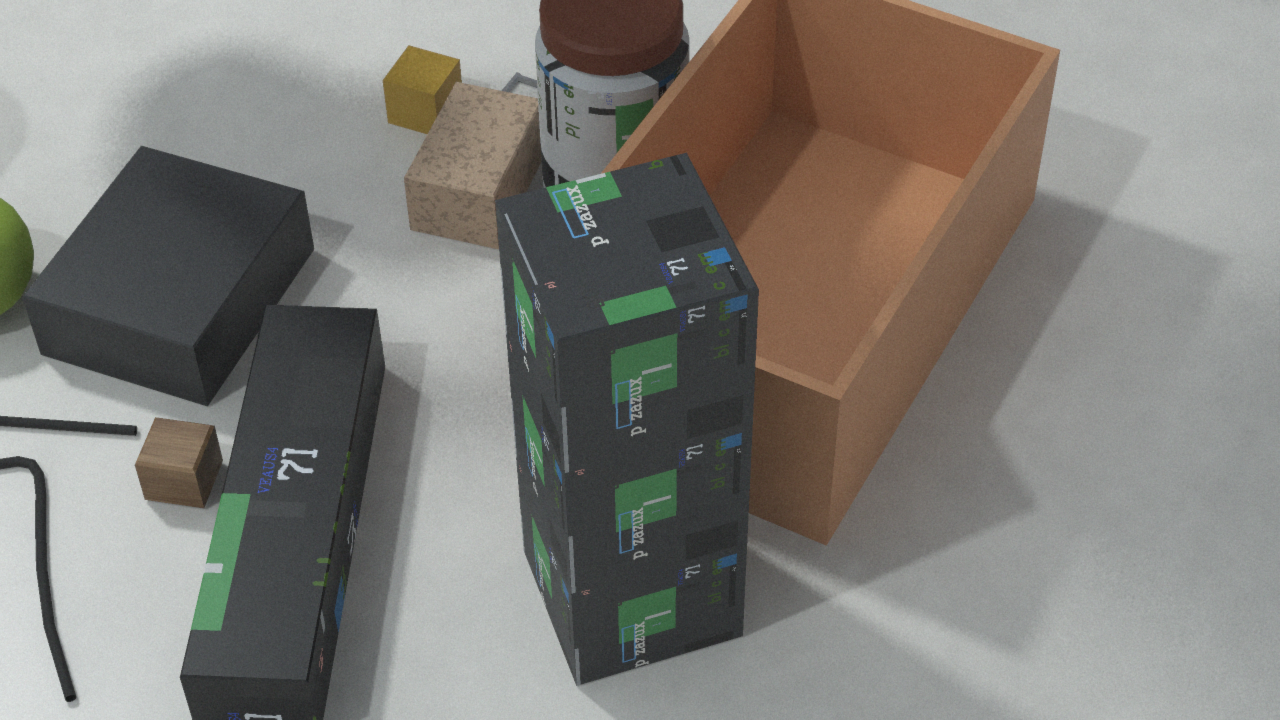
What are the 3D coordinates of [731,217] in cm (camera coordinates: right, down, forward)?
(4.1, -6.3, 98.0)

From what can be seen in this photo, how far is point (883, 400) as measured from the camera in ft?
2.826

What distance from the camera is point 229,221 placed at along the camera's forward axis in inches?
36.70

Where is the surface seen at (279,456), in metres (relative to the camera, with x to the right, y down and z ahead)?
(-0.139, 0.037, 0.847)

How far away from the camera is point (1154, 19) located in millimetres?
1071

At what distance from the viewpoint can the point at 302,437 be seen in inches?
33.60

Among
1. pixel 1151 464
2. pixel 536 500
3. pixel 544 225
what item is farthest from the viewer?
pixel 1151 464

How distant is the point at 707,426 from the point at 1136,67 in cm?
41.4

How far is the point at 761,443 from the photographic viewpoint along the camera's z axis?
0.839 metres

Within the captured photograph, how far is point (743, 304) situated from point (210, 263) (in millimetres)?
308

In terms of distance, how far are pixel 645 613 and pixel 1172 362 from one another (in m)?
0.270

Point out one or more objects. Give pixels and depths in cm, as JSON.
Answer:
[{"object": "cube", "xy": [419, 87], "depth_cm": 100.4}]

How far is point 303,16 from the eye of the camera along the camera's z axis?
3.538 ft

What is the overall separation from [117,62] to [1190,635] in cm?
56.7

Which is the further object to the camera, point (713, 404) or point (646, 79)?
point (646, 79)

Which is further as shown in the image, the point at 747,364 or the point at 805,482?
the point at 805,482

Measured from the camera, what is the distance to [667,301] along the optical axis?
2.252 ft

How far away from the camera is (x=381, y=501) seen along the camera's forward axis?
0.880m
